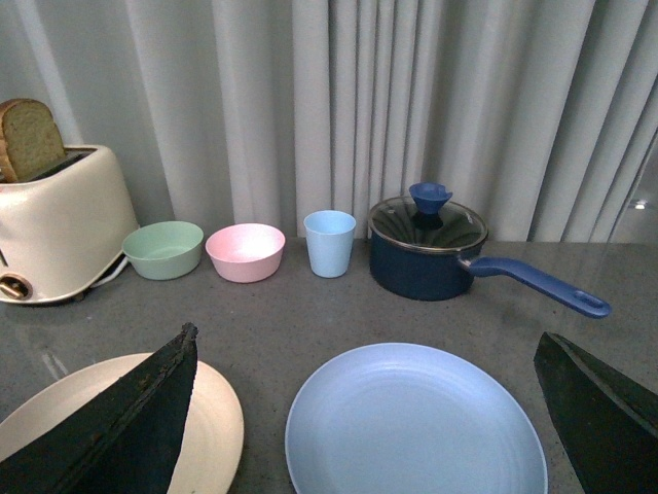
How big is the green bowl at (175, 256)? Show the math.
Actual span: about 11.1 cm
Edge pixels: (123, 250), (200, 250)
Apparent span = 200 - 123 = 77 px
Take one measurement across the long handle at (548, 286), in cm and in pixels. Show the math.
Actual span: about 16.3 cm
Edge pixels: (472, 259), (610, 309)
Apparent span = sqrt((610 - 472)^2 + (309 - 259)^2) = 147 px
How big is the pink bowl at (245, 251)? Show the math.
Actual span: about 11.2 cm
Edge pixels: (208, 253), (282, 253)
Apparent span = 282 - 208 = 74 px
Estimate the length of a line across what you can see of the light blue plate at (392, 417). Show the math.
Actual span: about 22.3 cm
Edge pixels: (288, 418), (527, 418)
Apparent span = 527 - 288 = 239 px
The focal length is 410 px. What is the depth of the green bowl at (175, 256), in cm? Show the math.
Depth = focal length * actual span / apparent span = 410 * 11.1 / 77 = 59.1 cm
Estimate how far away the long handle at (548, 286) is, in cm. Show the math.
Depth = focal length * actual span / apparent span = 410 * 16.3 / 147 = 45.5 cm
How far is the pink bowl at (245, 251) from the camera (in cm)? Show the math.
Depth = focal length * actual span / apparent span = 410 * 11.2 / 74 = 62.1 cm
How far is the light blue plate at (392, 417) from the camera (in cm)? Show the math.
Depth = focal length * actual span / apparent span = 410 * 22.3 / 239 = 38.3 cm
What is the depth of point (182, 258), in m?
0.603
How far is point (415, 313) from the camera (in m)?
0.553
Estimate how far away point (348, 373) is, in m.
0.434
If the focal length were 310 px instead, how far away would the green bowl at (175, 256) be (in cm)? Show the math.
Depth = focal length * actual span / apparent span = 310 * 11.1 / 77 = 44.7 cm
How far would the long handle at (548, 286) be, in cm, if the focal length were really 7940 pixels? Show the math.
Depth = focal length * actual span / apparent span = 7940 * 16.3 / 147 = 880.4 cm
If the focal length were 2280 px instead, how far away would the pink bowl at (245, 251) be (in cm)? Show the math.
Depth = focal length * actual span / apparent span = 2280 * 11.2 / 74 = 345.1 cm
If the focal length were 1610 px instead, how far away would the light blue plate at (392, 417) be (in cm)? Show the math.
Depth = focal length * actual span / apparent span = 1610 * 22.3 / 239 = 150.2 cm
